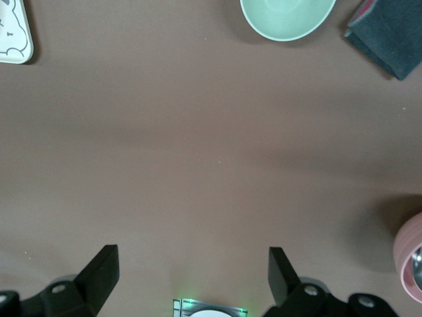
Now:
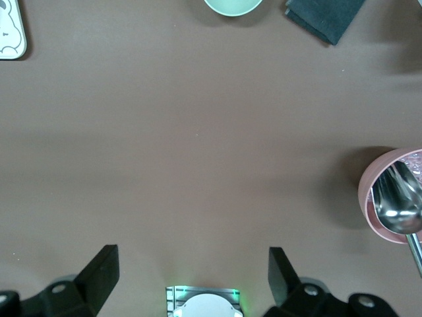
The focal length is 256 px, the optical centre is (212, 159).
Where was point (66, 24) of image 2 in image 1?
[78, 27]
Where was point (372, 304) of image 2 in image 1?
on the gripper
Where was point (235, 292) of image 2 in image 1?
[242, 311]
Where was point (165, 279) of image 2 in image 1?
[173, 290]
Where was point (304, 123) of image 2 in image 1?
[345, 162]
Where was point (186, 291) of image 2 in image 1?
[193, 303]
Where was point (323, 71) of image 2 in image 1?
[378, 107]
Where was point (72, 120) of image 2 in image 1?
[83, 133]
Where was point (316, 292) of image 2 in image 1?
on the gripper
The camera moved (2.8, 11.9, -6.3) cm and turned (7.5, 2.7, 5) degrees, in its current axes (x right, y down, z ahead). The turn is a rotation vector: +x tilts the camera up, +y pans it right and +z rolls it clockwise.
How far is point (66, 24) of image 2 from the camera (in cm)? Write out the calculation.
Same point in image 1: (78, 27)
Lens distortion: small
Without the rotation = (78, 27) rotated by (-7.5, -2.7, -5) degrees = (61, 76)
Shift in y = 76 - 24 = 52 px
Pixels from centre = 76 - 159 = -83 px
Depth = (focal length * move down - pixels from centre * move ahead) / shift = (256 * 11.9 - (-83) * (-6.3)) / 52 = (3046.4 - 522.9) / 52 = 2523.5 / 52 = 48.5 cm
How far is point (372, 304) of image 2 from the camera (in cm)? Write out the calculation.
Same point in image 1: it moves with the camera, so can't triangulate
Depth by eye: about 9.3 cm
